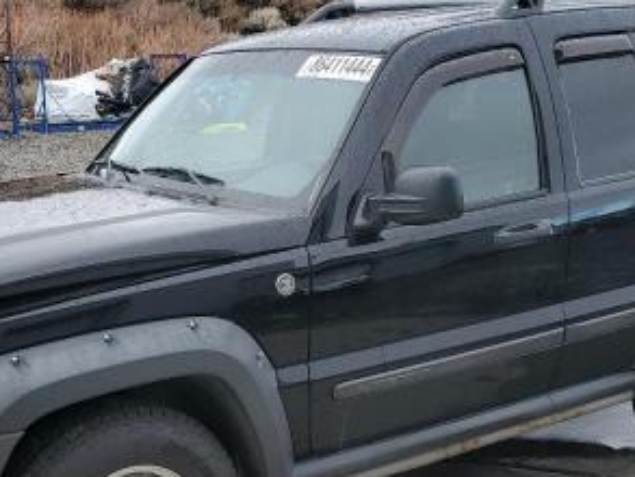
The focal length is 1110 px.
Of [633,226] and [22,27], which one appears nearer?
[633,226]

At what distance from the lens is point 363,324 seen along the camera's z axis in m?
3.54

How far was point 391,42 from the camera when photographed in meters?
3.82

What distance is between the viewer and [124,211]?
11.8 feet

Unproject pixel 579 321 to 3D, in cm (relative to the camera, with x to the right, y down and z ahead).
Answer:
(97, 31, 412)

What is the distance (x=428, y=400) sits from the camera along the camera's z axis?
12.3 ft

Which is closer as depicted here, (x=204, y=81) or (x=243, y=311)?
(x=243, y=311)

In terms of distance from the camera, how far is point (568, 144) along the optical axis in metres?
4.12

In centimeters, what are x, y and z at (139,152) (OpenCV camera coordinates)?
(-69, -33, 434)

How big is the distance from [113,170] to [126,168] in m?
0.06

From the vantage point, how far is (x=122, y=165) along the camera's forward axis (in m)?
4.30

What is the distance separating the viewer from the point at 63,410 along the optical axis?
3.07 meters

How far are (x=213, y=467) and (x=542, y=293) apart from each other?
1.45m

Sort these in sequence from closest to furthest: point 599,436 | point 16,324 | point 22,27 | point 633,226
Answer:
point 16,324, point 633,226, point 599,436, point 22,27

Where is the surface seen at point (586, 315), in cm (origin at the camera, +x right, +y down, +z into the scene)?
(100, 29, 415)

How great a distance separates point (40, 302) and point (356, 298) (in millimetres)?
1018

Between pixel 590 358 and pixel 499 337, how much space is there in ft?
1.80

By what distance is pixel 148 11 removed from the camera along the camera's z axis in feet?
87.9

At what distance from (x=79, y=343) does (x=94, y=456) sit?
0.31 m

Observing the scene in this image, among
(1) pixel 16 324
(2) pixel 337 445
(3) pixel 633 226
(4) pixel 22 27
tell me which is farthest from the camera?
(4) pixel 22 27

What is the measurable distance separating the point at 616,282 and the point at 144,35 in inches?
841

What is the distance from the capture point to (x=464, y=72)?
3.91m
